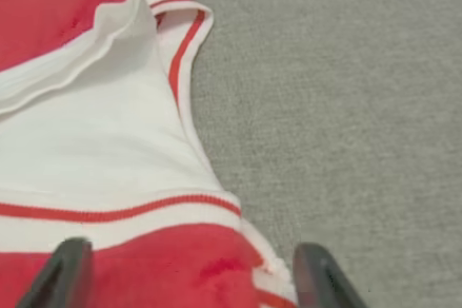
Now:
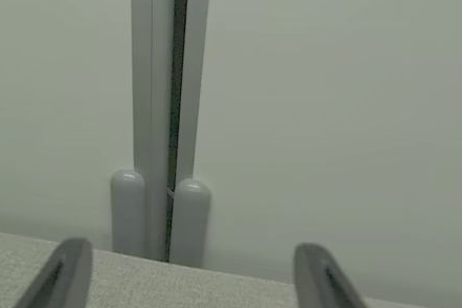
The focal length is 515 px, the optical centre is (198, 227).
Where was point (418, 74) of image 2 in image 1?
out of view
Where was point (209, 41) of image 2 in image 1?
out of view
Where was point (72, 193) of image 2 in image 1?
out of view
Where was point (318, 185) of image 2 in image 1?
out of view
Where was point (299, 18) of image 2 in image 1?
out of view
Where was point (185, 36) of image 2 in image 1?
out of view
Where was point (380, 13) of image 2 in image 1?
out of view
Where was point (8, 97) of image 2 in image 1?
out of view
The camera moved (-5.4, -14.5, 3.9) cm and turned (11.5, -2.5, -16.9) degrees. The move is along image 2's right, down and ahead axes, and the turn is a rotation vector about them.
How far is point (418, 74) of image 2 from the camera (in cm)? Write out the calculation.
Same point in image 1: out of view, so can't triangulate
Depth by eye ≈ 43.7 cm
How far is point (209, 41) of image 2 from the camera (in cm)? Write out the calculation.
Same point in image 1: out of view, so can't triangulate
Depth by eye ≈ 45.2 cm
